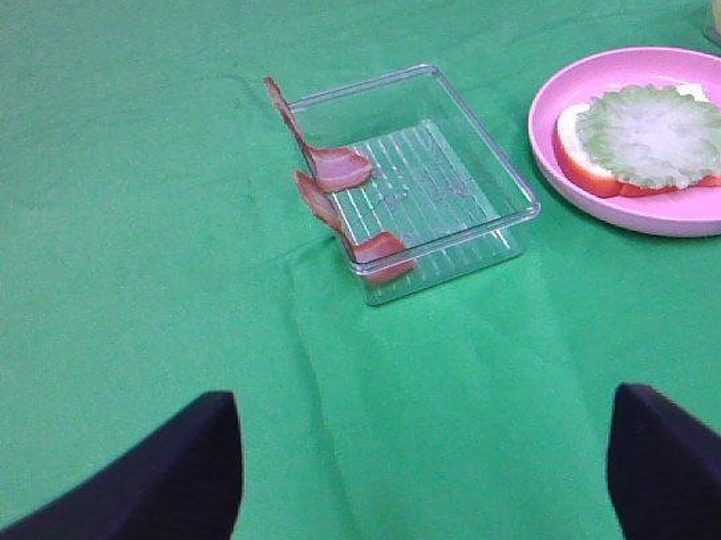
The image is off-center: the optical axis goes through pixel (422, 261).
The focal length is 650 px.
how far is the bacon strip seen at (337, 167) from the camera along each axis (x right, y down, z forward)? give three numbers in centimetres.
-6.9, -7.7, 53.5
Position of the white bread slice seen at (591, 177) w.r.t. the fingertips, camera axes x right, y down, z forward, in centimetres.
12.7, -9.5, 37.0
